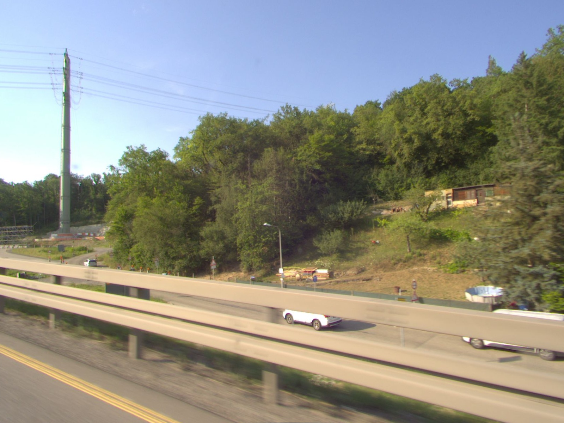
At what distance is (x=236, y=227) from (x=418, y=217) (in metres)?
25.7

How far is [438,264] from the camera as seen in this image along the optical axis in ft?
119

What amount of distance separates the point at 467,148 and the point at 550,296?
41.1 m

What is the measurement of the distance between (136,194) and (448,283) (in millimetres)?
56214

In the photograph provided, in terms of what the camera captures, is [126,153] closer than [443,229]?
No

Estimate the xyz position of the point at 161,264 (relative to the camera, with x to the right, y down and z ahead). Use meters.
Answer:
(-17.70, 7.47, 51.04)

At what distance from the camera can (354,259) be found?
140 ft

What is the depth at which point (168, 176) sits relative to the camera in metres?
71.0

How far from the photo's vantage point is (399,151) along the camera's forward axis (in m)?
57.0

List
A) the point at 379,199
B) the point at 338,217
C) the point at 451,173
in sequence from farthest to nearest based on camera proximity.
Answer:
1. the point at 379,199
2. the point at 451,173
3. the point at 338,217

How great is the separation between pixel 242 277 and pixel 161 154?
136 feet

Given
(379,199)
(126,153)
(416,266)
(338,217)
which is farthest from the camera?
(126,153)

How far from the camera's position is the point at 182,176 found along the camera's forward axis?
7574cm

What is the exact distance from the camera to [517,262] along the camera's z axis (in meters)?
19.3

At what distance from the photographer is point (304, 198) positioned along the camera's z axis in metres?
50.9

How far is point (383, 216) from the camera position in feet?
171

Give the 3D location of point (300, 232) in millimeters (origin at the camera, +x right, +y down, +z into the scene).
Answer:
(2665, 2977, 49935)

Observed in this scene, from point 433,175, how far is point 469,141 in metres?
11.1

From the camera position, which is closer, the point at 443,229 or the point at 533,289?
the point at 533,289

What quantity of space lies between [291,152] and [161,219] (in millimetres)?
24956

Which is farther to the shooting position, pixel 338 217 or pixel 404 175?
pixel 404 175

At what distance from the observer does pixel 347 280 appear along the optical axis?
126ft

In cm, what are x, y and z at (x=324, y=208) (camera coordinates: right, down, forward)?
(682, -45, 5602)
